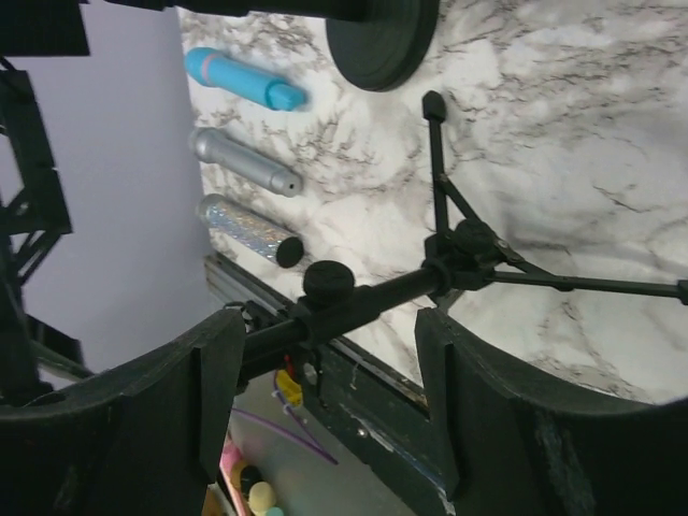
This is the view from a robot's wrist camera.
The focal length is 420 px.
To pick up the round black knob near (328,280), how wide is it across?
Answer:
Just about 2.1 centimeters.
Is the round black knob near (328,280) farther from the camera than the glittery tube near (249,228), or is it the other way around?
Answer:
The glittery tube is the more distant one.
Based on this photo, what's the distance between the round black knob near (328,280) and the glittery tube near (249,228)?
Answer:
I'd say 36.0 centimeters.
